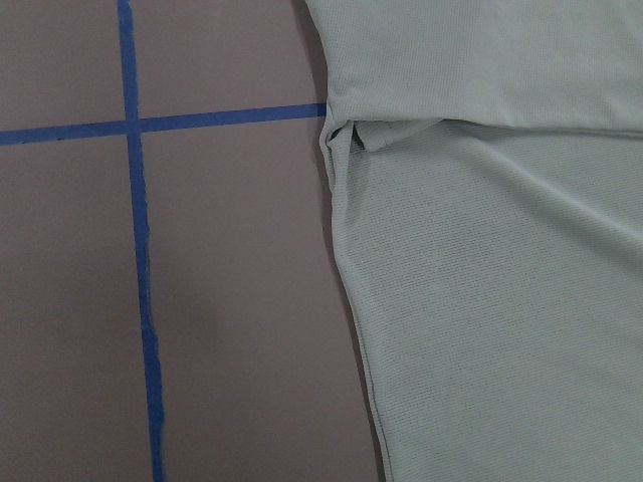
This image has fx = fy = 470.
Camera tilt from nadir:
12 deg
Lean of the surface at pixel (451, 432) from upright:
90 deg
